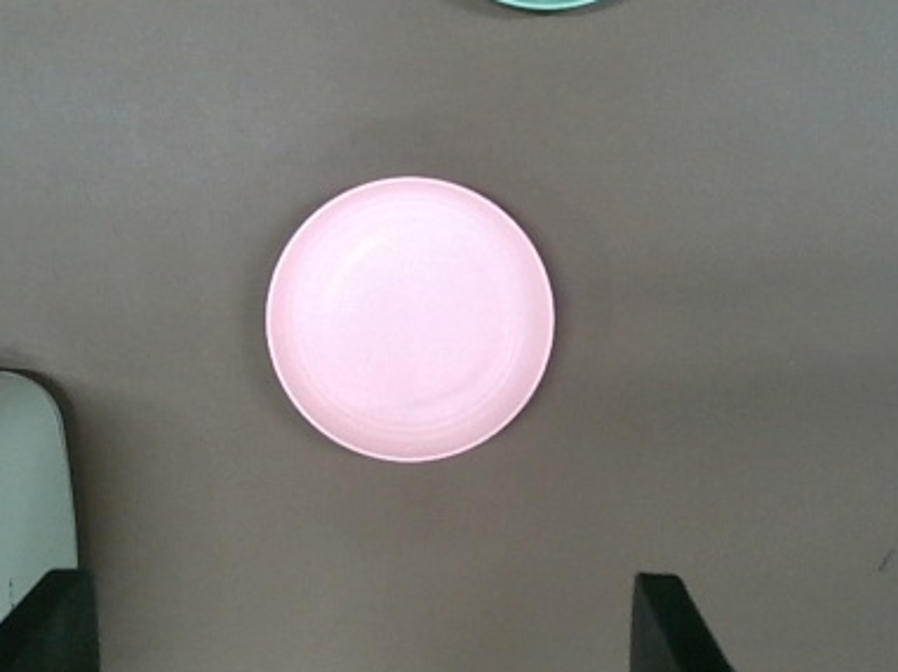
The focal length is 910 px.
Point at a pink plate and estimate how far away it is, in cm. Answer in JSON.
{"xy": [410, 304], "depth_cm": 65.2}
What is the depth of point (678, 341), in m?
0.66
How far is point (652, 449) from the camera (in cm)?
66.8
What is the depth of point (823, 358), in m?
0.66
